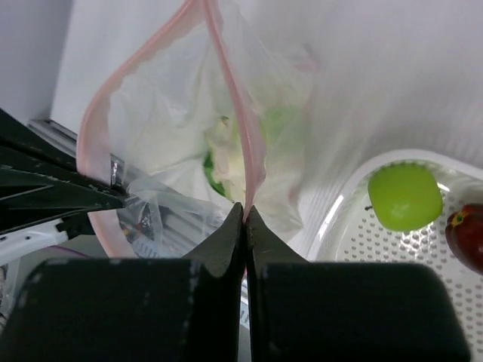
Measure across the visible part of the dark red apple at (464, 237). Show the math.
Physical span ~ 6.3 cm
Endpoints: (464, 207), (464, 263)
Span in the image = 263 - 207 = 56 px
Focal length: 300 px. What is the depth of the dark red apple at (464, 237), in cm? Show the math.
Depth = focal length * physical span / span in the image = 300 * 6.3 / 56 = 33.8 cm
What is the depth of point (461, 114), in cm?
36.0
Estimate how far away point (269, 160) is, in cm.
43.8
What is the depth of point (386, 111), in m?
0.390
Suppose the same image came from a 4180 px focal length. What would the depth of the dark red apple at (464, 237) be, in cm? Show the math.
Depth = focal length * physical span / span in the image = 4180 * 6.3 / 56 = 470.2 cm
